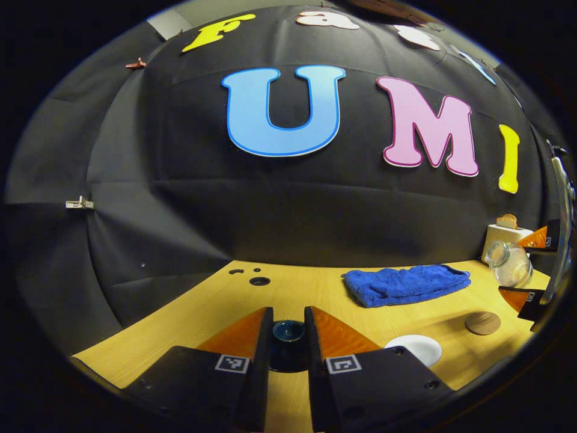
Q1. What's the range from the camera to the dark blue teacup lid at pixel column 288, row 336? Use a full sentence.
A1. From the viewpoint of this photo, the dark blue teacup lid at pixel column 288, row 336 is 11.2 centimeters away.

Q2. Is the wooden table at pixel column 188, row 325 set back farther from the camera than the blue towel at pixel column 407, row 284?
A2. No.

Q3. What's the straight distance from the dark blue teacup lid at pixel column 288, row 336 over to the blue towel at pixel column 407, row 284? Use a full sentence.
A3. As the crow flies, the dark blue teacup lid at pixel column 288, row 336 to the blue towel at pixel column 407, row 284 is 37.9 centimeters.

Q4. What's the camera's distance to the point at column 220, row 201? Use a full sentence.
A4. The point at column 220, row 201 is at a depth of 50.9 centimeters.

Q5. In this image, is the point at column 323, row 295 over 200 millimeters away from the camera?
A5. Yes.

